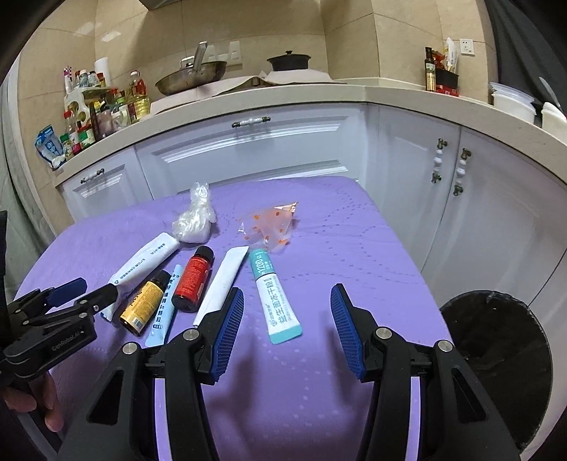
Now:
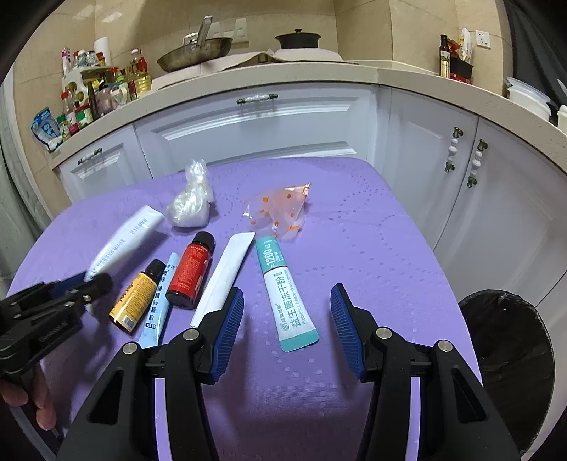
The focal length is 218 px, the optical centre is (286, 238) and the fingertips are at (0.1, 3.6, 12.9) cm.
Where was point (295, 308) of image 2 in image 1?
[282, 307]
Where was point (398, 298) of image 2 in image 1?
[375, 298]
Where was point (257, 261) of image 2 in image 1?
[251, 270]
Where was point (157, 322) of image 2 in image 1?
[163, 324]
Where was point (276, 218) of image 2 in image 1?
[266, 233]
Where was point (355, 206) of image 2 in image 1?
[339, 220]
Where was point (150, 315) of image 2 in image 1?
[157, 317]
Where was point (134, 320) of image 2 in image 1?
[143, 322]
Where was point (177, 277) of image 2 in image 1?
[181, 284]
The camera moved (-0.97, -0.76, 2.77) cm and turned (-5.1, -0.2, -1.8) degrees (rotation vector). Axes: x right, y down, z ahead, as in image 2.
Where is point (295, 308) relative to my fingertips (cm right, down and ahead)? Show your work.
In image 1: (282, 307)
Lens distortion: small
Corrected for the turn = (282, 307) rotated by (5.1, 0.2, 1.8) degrees = (281, 286)
Parallax in y = 286 - 308 = -22 px
Pixels from centre = 286 - 238 = 48 px
Depth = (focal length × move down - pixels from centre × move ahead) / parallax = (218 × (-0.76) - 48 × 2.77) / (-22) = (-165.68 - 132.96) / (-22) = -298.64 / (-22) = 13.6 cm
Right of the camera = (x - centre x) × depth / focal length = (295 - 286) × 13.6 / 218 = 0.6 cm
Down from the camera = (y - centre y) × depth / focal length = (308 - 238) × 13.6 / 218 = 4.4 cm
From the fingertips = (right, down, depth) - fingertips = (0.6, 4.4, 13.6) - (0.1, 3.6, 12.9) = (0.5, 0.8, 0.7) cm
Is that point where the fingertips would close? maybe
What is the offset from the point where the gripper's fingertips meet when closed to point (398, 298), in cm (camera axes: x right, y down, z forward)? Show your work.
In image 1: (375, 298)
Lens distortion: too large to triangulate
Depth ≈ 14.2 cm
Right of the camera ≈ 8.3 cm
Down from the camera ≈ 4.4 cm
From the fingertips = (right, down, depth) - fingertips = (8.3, 4.4, 14.2) - (0.1, 3.6, 12.9) = (8.2, 0.8, 1.3) cm
Is that point where the fingertips would close? no
